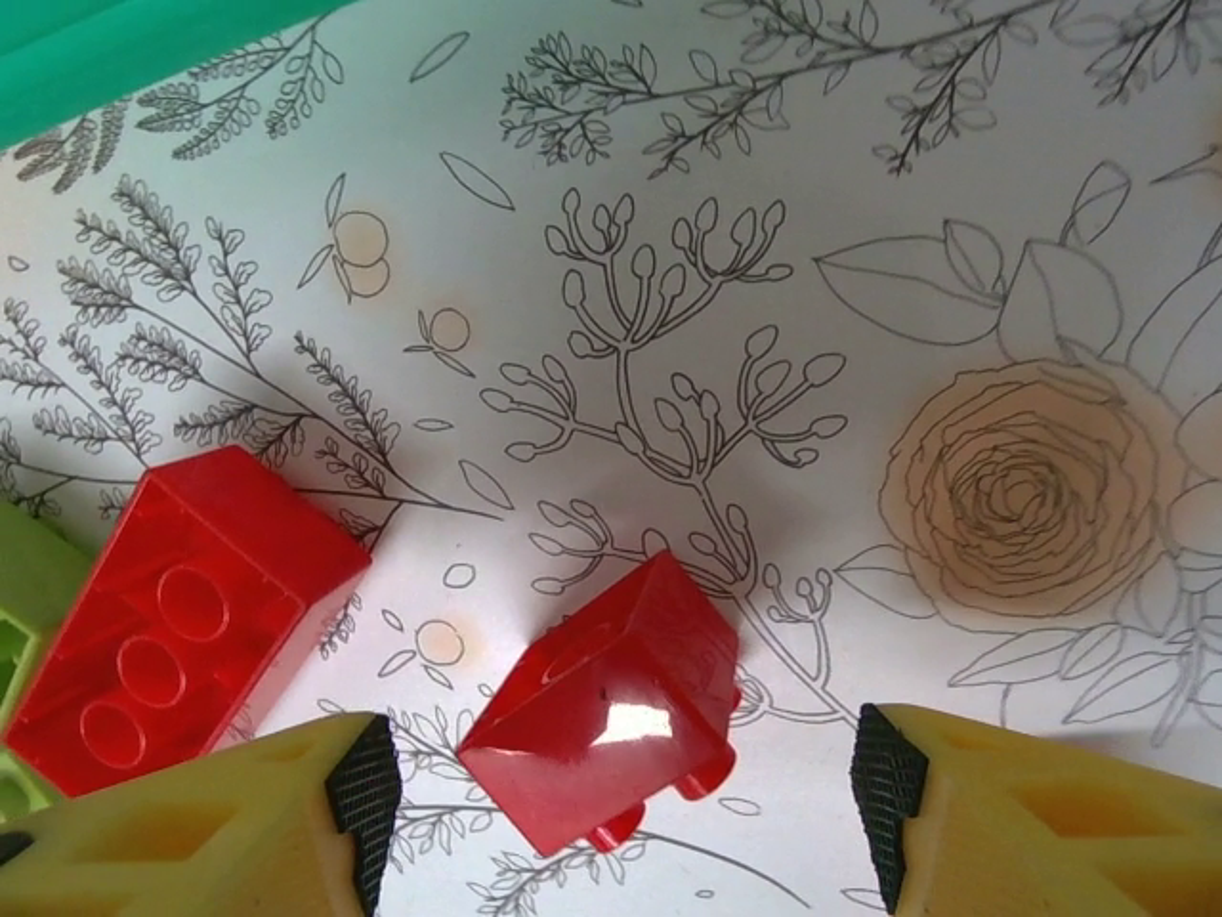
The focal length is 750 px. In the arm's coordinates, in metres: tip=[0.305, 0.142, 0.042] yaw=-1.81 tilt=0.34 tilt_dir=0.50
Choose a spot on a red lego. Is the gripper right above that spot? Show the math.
Red lego: pixel (608, 715)
Going straight down, the gripper lands at: (626, 742)
Gap right in the picture ≈ -0.002 m
Gap up in the picture ≈ 0.004 m
Picture right, in the arm's axes = (cos(yaw), sin(yaw)) = (cos(-1.81), sin(-1.81)) = (-0.237, -0.972)
Picture up, in the arm's axes = (-sin(yaw), cos(yaw)) = (0.972, -0.237)
Move = gap right × picture right + gap up × picture up = -0.002 × (-0.237, -0.972) + 0.004 × (0.972, -0.237) = (0.004, 0.001) m
Goal = tip + move = (0.305, 0.142) + (0.004, 0.001) = (0.309, 0.143) m
Distance to move = √(0.004² + 0.001²) = 0.004 m
Lined up (within 0.02 m)? 0.004 < 0.02, so yes
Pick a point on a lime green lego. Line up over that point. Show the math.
Lime green lego: pixel (44, 572)
Going straight down, the gripper lands at: (626, 742)
Gap right in the picture ≈ -0.108 m
Gap up in the picture ≈ 0.011 m
Picture right, in the arm's axes = (cos(yaw), sin(yaw)) = (cos(-1.81), sin(-1.81)) = (-0.237, -0.972)
Picture up, in the arm's axes = (-sin(yaw), cos(yaw)) = (0.972, -0.237)
Move = gap right × picture right + gap up × picture up = -0.108 × (-0.237, -0.972) + 0.011 × (0.972, -0.237) = (0.036, 0.102) m
Goal = tip + move = (0.305, 0.142) + (0.036, 0.102) = (0.341, 0.244) m
Distance to move = √(0.036² + 0.102²) = 0.108 m
Already lined up (within 0.02 m)? 0.108 ≥ 0.02, so no
